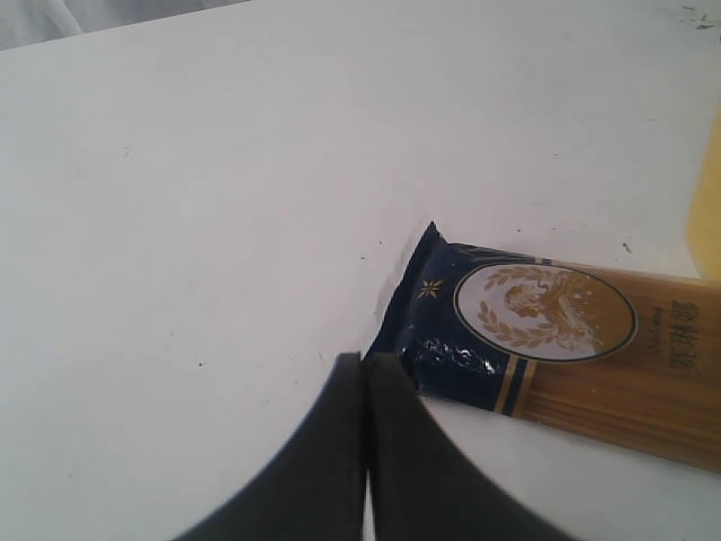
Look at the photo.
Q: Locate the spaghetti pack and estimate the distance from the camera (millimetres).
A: (540, 337), 227 mm
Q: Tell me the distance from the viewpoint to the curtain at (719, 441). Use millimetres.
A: I don't see any curtain in this image.
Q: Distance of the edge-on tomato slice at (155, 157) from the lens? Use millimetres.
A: No edge-on tomato slice in view, so I can't say.
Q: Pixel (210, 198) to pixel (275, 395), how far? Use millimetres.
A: Around 177 mm, point to point.
